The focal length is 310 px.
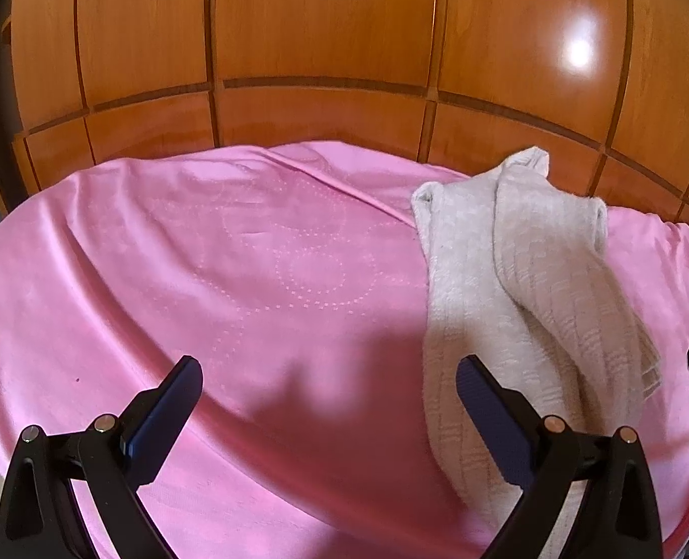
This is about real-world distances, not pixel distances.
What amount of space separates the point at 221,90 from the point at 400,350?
0.576 metres

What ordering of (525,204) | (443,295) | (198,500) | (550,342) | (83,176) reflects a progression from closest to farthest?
(198,500), (550,342), (443,295), (525,204), (83,176)

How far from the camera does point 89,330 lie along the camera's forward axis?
21.0 centimetres

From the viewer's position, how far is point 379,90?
48.0 centimetres

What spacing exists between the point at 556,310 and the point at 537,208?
0.667ft

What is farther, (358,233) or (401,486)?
(358,233)

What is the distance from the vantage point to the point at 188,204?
0.388m

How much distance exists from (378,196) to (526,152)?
1.095ft

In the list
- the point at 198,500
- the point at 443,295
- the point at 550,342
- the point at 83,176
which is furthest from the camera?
the point at 83,176

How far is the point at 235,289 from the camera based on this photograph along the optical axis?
0.282 metres

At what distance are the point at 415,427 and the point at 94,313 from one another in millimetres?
286

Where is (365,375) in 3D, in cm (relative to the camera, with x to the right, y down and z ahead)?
(1.6, 7.2, 22.4)

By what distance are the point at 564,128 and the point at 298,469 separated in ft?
2.246

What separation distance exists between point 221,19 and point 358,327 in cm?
58.1

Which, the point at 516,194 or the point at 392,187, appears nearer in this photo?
the point at 516,194

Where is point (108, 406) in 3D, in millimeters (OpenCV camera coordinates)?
(-176, 98, 169)

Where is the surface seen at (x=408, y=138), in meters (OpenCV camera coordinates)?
(0.125, -0.265, 0.537)

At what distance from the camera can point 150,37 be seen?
1.289 ft

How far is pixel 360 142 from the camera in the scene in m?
0.557

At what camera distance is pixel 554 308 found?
178 mm

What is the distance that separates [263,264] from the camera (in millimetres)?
310

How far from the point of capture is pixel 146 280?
10.84 inches

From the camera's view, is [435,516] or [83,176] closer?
[435,516]
